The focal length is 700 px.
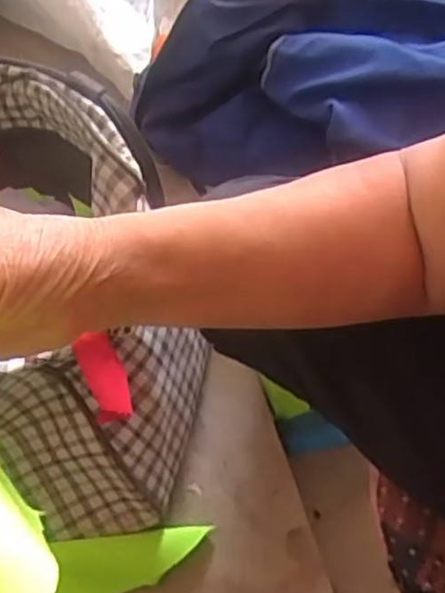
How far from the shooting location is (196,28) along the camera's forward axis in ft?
2.20

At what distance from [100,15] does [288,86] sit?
0.859 feet

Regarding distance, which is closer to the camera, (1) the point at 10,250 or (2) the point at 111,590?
(1) the point at 10,250

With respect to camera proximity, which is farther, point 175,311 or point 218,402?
point 218,402

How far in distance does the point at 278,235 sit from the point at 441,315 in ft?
0.40

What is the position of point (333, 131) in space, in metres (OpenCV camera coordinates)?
(0.102, -0.152, 0.636)

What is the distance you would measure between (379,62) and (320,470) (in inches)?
16.96

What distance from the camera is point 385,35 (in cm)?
64.3

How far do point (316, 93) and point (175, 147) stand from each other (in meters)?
0.17

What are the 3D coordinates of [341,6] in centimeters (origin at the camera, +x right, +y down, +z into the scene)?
(11.7, -28.3, 66.6)

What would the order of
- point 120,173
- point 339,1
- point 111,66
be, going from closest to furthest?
point 120,173 < point 339,1 < point 111,66

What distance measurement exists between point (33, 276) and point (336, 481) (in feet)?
1.93

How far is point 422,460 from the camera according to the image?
0.41 m

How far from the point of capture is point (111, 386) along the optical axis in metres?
0.54

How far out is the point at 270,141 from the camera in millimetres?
693

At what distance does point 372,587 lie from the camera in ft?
2.48

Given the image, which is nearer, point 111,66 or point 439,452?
point 439,452

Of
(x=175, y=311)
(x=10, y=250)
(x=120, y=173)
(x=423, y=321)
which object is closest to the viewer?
(x=10, y=250)

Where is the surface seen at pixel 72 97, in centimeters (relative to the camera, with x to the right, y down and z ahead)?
(-12.7, -17.0, 57.8)

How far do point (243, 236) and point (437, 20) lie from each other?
0.42m

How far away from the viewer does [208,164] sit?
734mm

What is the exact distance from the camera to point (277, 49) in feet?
2.20

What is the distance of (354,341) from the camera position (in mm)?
425
